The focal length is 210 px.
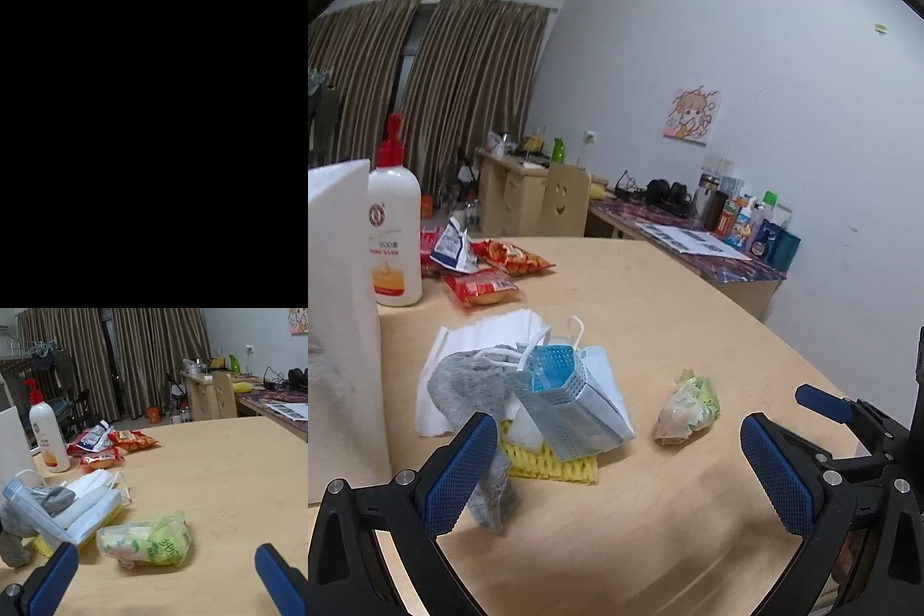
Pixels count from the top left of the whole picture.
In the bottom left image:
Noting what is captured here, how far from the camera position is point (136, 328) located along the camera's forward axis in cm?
291.2

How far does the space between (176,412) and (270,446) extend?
8.455 feet

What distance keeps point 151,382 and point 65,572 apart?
11.515 feet

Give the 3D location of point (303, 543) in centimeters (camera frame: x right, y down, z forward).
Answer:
(14.2, 7.4, 15.5)

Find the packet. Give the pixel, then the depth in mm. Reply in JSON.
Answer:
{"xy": [147, 542], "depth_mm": 153}

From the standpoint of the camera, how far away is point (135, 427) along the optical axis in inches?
124.60

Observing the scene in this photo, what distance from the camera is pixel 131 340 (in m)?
3.009

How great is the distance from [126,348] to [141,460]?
331.1 cm

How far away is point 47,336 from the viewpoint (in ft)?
9.547

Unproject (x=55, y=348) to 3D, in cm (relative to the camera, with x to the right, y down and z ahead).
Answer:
(-158.8, -184.6, 280.2)

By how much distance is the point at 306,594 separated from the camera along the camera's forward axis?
0.174 feet

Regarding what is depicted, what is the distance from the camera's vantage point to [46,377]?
3.250 metres

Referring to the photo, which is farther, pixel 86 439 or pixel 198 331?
pixel 198 331

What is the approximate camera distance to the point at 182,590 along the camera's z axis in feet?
0.472

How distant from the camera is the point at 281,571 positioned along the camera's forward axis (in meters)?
0.071

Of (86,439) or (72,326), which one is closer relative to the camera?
(86,439)

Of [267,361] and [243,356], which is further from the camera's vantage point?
[243,356]

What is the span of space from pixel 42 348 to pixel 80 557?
310.2 cm
